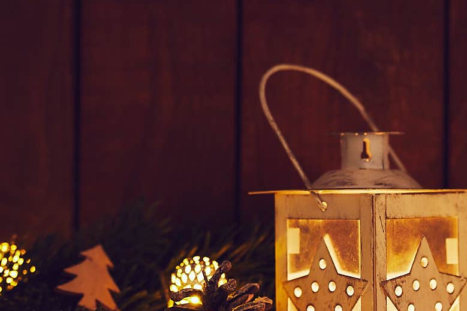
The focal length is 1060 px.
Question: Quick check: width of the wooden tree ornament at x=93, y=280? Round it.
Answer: 3 cm.

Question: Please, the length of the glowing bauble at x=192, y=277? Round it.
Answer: 4 cm.

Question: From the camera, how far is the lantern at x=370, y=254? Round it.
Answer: 54 cm.

